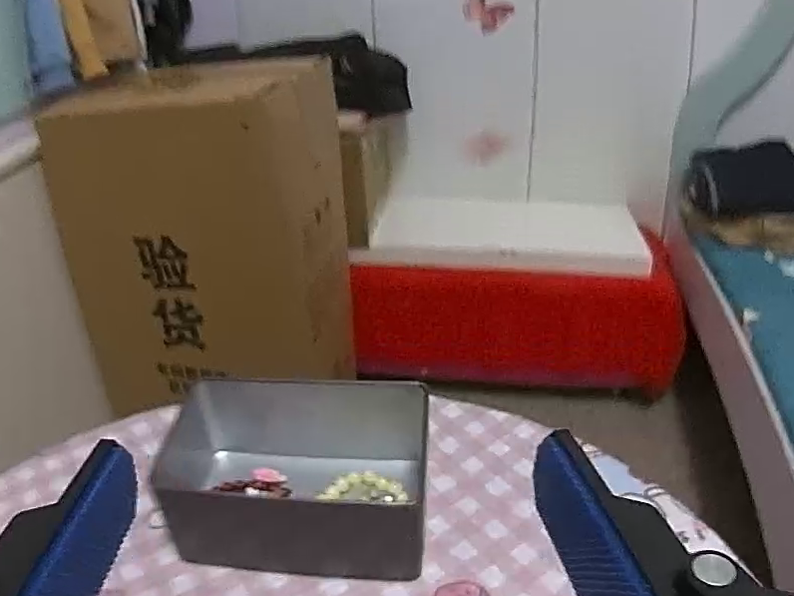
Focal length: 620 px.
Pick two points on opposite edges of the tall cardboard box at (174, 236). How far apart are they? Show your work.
Real size: about 52.4 cm
Edge pixels: (65, 253), (343, 210)
Size in pixels = sqrt((343 - 65)^2 + (253 - 210)^2) = 281 px
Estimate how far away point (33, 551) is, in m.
0.078
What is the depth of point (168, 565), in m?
0.331
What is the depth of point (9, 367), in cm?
95.7
